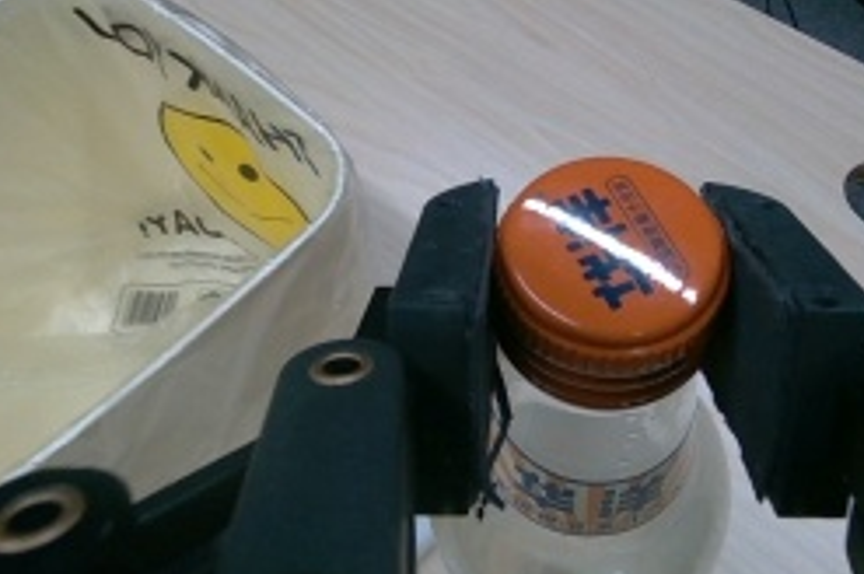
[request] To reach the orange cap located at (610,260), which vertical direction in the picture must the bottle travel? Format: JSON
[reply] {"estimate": "up"}
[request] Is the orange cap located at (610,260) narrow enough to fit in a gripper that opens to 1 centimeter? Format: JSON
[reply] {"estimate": false}
